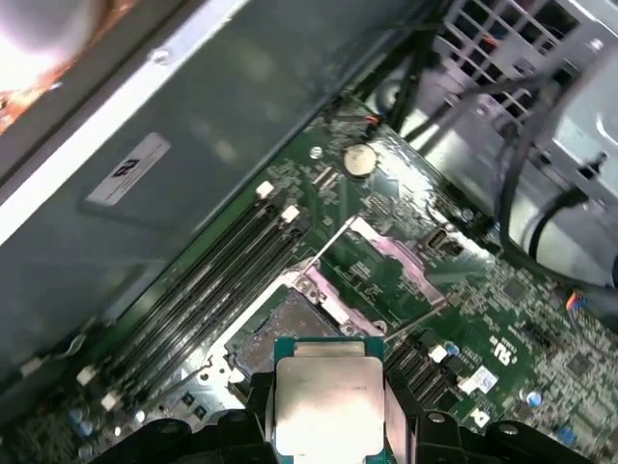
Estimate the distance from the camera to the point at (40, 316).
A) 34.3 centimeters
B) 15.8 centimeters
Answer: B
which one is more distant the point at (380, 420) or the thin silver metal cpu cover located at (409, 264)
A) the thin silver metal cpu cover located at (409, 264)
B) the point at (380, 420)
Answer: A
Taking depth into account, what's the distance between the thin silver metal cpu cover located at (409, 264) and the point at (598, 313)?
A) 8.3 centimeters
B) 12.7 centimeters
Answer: B
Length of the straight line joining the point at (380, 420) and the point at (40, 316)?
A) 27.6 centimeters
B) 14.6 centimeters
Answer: B
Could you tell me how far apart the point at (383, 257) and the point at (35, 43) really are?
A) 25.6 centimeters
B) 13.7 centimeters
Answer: A
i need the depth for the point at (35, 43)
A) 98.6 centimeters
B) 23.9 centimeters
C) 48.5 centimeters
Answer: B
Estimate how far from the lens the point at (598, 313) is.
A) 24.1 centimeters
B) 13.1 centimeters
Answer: A
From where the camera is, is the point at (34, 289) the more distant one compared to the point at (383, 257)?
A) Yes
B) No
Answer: B
